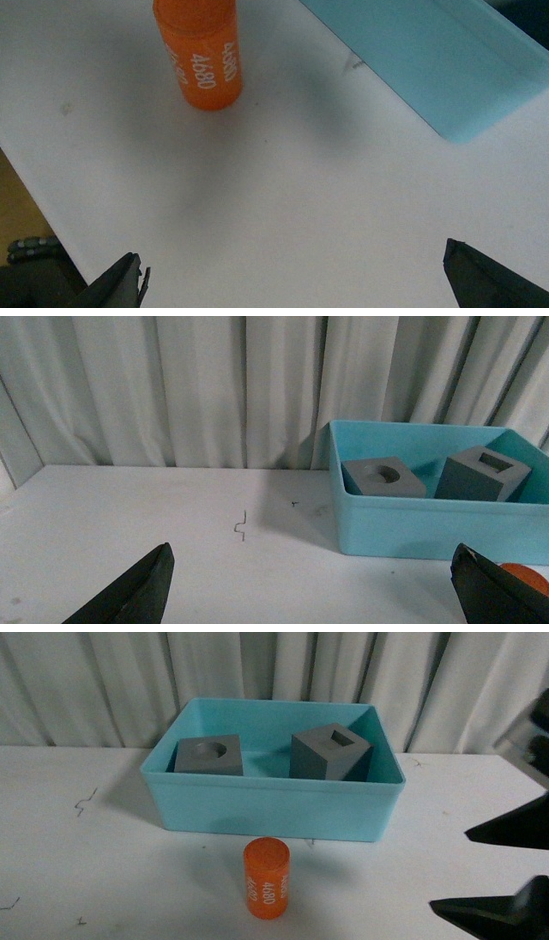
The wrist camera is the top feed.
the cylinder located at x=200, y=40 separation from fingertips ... 14.1 cm.
